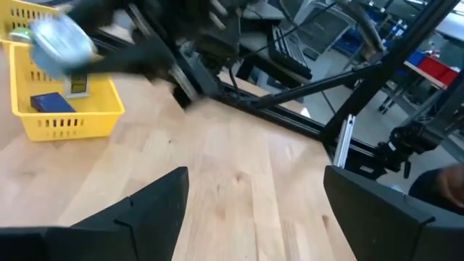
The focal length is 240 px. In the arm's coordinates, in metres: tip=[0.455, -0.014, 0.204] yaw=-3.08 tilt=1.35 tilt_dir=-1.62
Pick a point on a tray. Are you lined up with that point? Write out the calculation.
Tray: pixel (66, 126)
Spot straight below the gripper: below the picture
Offset right in the picture ≈ -0.166 m
Offset up in the picture ≈ 0.166 m
Picture right, in the arm's axes = (cos(yaw), sin(yaw)) = (cos(-3.08), sin(-3.08)) = (-0.998, -0.062)
Picture up, in the arm's axes = (-sin(yaw), cos(yaw)) = (0.062, -0.998)
Move = offset right × picture right + offset up × picture up = -0.166 × (-0.998, -0.062) + 0.166 × (0.062, -0.998) = (0.176, -0.155) m
Target = tip + move = (0.455, -0.014) + (0.176, -0.155) = (0.631, -0.169) m
Distance to move = √(0.176² + (-0.155)²) = 0.235 m
Lined up (within 0.02 m)? 0.235 ≥ 0.02, so no
